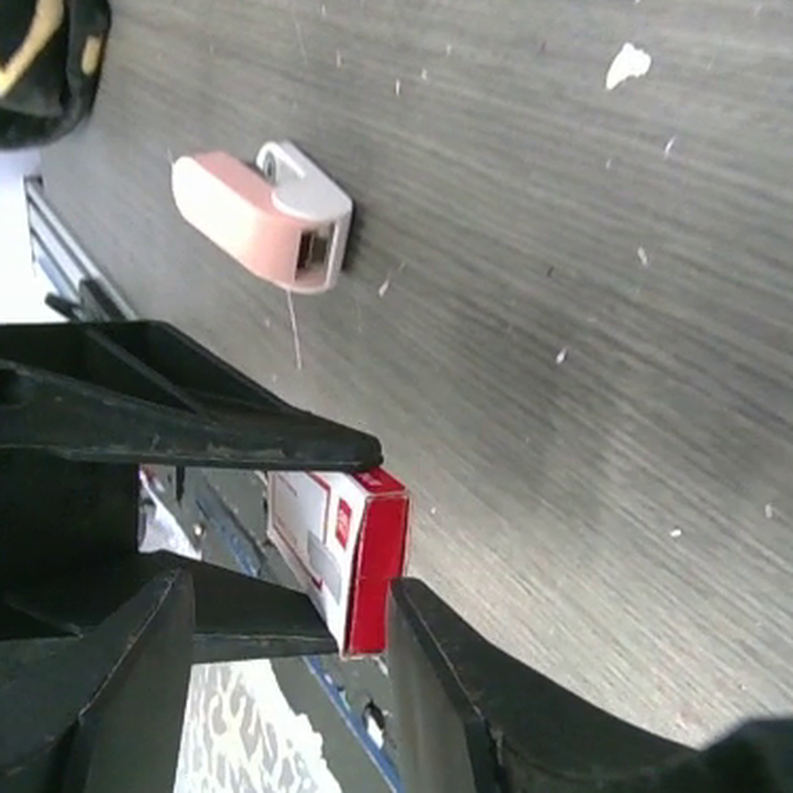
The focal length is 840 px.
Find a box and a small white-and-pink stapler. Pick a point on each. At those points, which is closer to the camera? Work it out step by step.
Box: pixel (338, 526), depth ~ 18.6 cm
Small white-and-pink stapler: pixel (276, 215), depth ~ 25.7 cm
Depths: 18.6 < 25.7
Closer: box
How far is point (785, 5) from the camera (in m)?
0.136
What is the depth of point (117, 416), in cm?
17.4
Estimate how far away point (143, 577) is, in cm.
22.1
